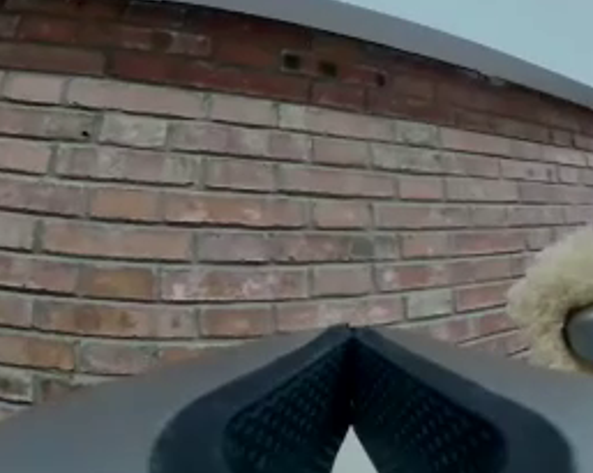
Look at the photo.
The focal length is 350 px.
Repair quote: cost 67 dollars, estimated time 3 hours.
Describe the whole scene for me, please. A weathered brick wall in reddish and pinkish tones fills most of the view, with a darker red band near the top and a pale strip above it. The dark, textured tips of a gripper meet at the bottom over a grey surface. Part of a fluffy cream-coloured object with a dark grey piece shows at the right edge.
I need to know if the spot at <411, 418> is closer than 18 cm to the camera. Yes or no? yes
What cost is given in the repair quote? The cost given is 67 dollars.
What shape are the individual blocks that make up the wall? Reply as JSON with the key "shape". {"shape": "rectangular"}
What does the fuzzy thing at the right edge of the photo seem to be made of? It seems to be made of a fluffy, cream-coloured fibre, like wool or fleece.
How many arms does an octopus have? Eight arms
